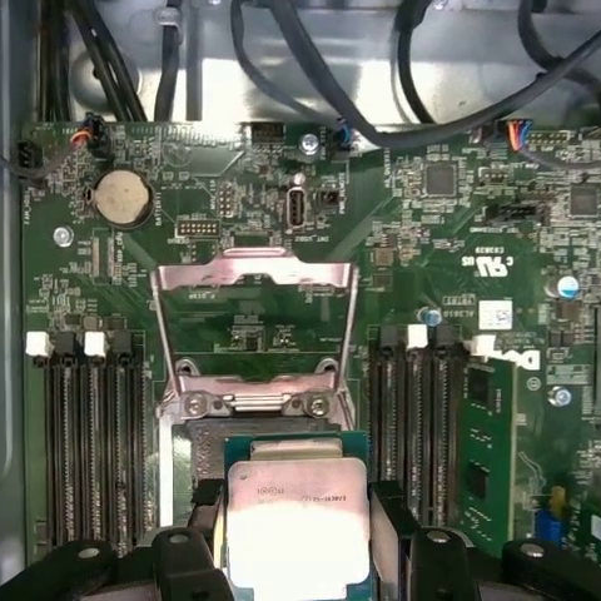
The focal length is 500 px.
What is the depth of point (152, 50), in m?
0.206
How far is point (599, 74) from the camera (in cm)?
19.7
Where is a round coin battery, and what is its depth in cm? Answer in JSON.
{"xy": [122, 195], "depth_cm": 18.5}
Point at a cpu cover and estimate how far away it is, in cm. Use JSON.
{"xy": [254, 261], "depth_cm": 19.2}
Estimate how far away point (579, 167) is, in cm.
18.8
